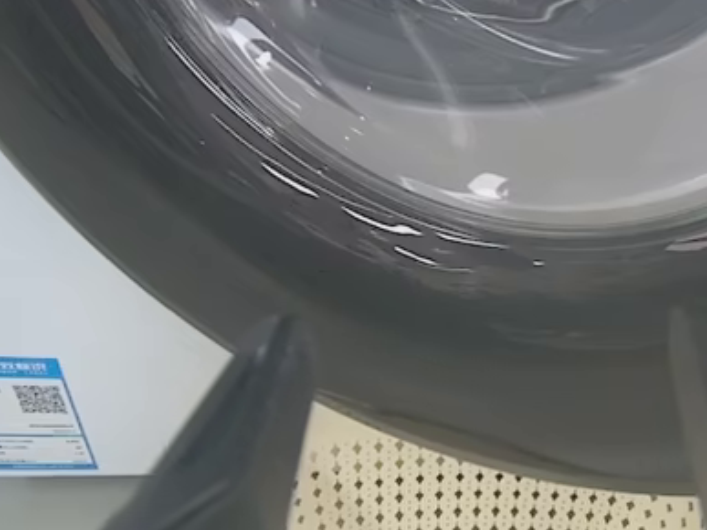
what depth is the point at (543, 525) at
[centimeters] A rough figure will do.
Depth: 56 cm.
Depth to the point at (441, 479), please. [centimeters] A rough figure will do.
I'd estimate 54 cm.
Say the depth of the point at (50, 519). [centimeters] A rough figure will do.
Roughly 61 cm.
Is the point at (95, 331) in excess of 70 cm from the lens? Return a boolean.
False
